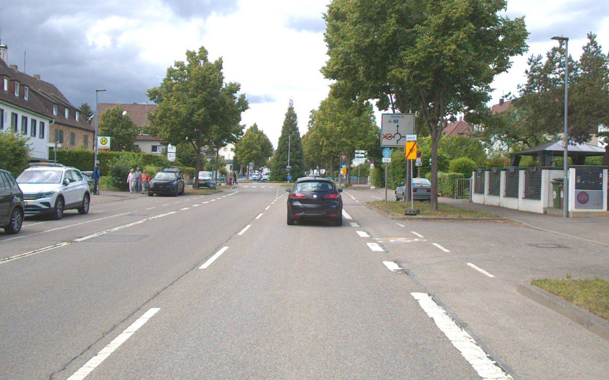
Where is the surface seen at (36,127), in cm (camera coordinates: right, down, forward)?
(-2343, -521, 5311)

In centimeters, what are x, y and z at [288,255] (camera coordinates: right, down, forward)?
(-31, 119, 1139)

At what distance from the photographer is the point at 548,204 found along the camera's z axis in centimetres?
2323

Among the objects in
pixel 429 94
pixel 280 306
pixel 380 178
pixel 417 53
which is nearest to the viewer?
pixel 280 306

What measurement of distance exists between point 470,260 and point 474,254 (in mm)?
886

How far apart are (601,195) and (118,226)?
52.9ft

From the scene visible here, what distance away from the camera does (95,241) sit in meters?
13.6

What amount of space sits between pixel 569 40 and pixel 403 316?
17639 mm

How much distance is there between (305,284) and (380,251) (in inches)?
162

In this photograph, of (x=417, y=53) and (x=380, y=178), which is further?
(x=380, y=178)

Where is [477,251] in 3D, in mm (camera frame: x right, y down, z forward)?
(3609, 1222, 12440)

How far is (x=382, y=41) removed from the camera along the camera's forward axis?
73.1 ft

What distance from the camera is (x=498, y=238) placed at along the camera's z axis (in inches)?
590

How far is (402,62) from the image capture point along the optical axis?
2246 centimetres

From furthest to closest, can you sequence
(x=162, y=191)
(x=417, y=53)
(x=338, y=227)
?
(x=162, y=191) > (x=417, y=53) > (x=338, y=227)

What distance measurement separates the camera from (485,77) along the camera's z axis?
27.6 metres

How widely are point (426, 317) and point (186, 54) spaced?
4491 centimetres

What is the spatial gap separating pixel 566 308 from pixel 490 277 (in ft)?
8.31

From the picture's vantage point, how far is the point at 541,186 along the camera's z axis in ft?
87.1

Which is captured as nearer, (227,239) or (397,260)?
(397,260)

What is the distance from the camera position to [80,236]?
47.9ft

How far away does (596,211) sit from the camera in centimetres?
2064

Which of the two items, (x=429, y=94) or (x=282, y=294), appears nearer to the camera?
(x=282, y=294)
